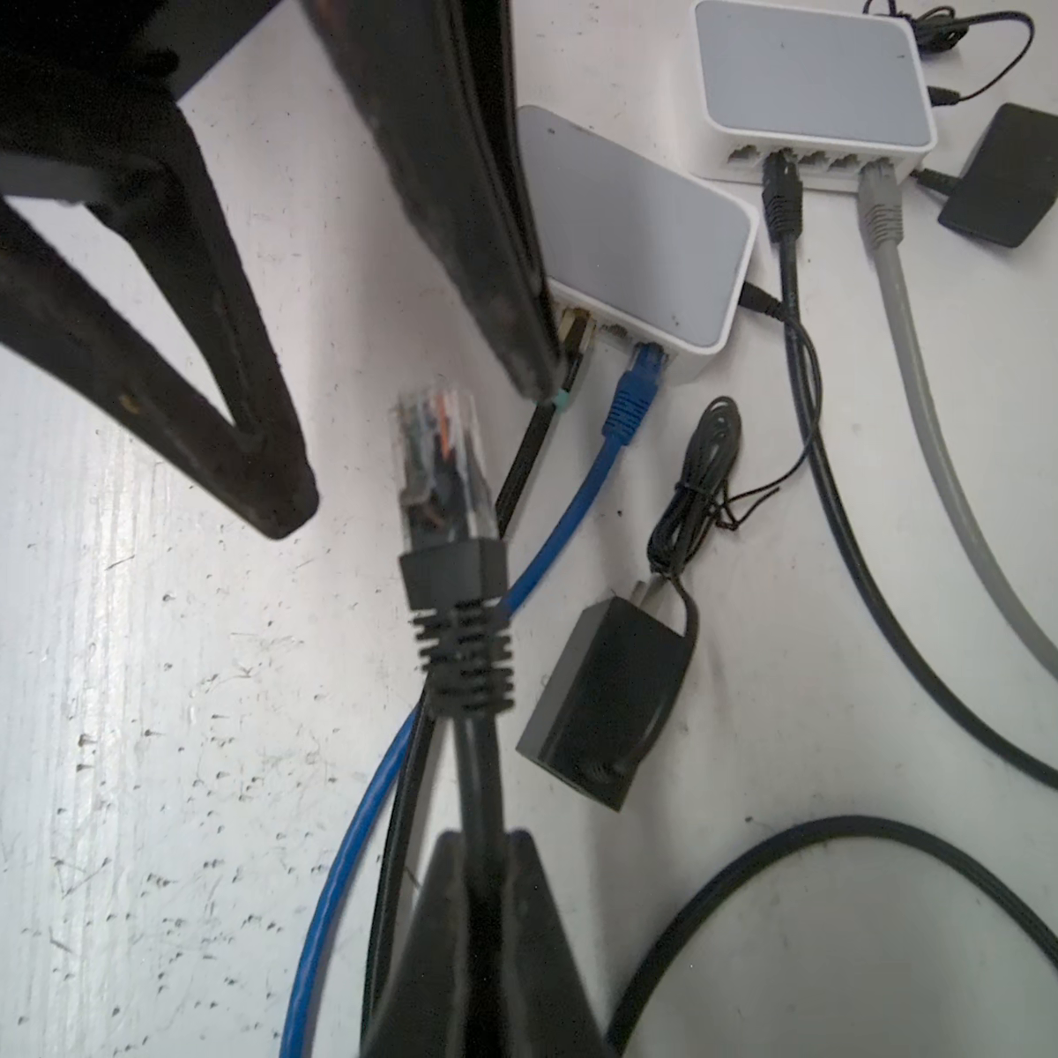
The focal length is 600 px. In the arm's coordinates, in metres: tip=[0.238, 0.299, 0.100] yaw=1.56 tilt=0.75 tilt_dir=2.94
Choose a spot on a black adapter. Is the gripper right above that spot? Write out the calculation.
Black adapter: at (614, 685)
Where the gripper would land: (427, 786)
Gap right in the picture: about 0.048 m
Gap up in the picture: about 0.027 m
Picture right, in the arm's axes = (cos(yaw), sin(yaw)) = (cos(1.56), sin(1.56)) = (0.011, 1.000)
Picture up, in the arm's axes = (-sin(yaw), cos(yaw)) = (-1.000, 0.011)
Move = gap right * picture right + gap up * picture up = 0.048 * (0.011, 1.000) + 0.027 * (-1.000, 0.011) = (-0.026, 0.048) m
Target = tip + move = (0.238, 0.299) + (-0.026, 0.048) = (0.212, 0.347) m
Length of the move = sqrt((-0.026)^2 + 0.048^2) = 0.055 m
Lined up (within 0.02 m)? 0.055 >= 0.02, so no
